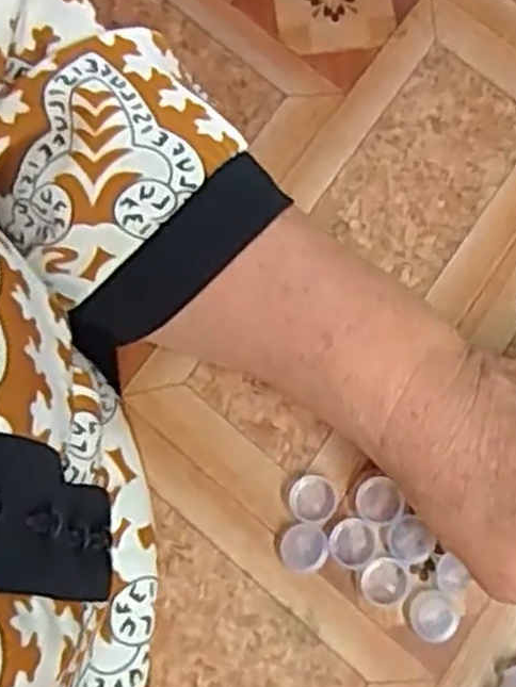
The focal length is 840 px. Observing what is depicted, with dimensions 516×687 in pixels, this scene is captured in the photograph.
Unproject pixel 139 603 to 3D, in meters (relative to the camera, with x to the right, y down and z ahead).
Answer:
(-0.043, 0.098, 0.328)

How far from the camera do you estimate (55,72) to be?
0.318m

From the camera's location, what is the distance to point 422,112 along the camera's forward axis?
389mm

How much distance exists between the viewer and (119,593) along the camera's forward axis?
0.327m

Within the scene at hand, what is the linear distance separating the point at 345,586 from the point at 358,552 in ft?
0.048

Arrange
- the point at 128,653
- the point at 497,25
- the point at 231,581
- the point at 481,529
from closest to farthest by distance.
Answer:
1. the point at 481,529
2. the point at 128,653
3. the point at 231,581
4. the point at 497,25

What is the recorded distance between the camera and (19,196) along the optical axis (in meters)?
0.335

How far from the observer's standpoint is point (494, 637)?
341 mm

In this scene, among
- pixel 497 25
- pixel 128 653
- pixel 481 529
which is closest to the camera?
pixel 481 529

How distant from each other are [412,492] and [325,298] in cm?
7.7

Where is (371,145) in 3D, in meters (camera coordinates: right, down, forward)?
(0.054, -0.094, 0.389)

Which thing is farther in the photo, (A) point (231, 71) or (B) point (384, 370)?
(A) point (231, 71)

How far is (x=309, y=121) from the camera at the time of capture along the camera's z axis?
39.6 centimetres

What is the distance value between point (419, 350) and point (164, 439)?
12.5 centimetres

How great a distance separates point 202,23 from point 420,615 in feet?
0.956

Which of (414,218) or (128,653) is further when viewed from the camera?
(414,218)

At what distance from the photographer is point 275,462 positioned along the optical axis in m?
0.364

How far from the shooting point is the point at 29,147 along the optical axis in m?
0.333

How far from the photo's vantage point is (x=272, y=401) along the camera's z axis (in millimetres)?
369

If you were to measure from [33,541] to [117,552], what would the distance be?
73mm

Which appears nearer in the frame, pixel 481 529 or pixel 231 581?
pixel 481 529

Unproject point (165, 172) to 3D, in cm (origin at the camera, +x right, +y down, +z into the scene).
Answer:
(-3.4, -6.5, 31.9)
